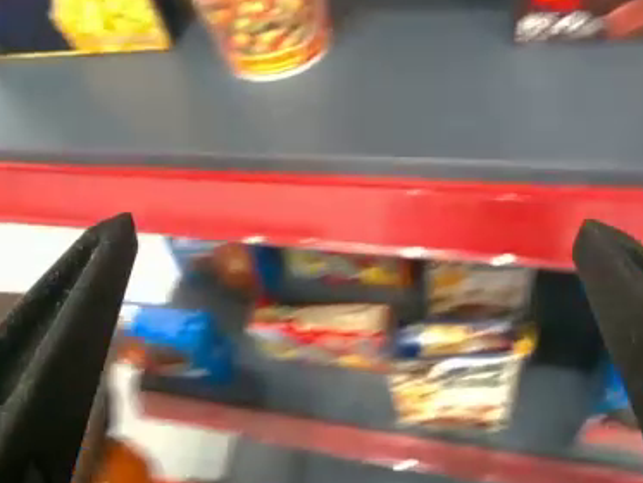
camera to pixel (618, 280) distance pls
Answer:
106 mm from the camera.
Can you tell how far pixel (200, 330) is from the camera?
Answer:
Roughly 599 mm.
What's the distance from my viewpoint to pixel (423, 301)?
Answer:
Maybe 627 mm.
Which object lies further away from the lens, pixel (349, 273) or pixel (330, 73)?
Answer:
Pixel (349, 273), it's more distant.
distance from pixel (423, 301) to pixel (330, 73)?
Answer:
The distance is about 355 mm.
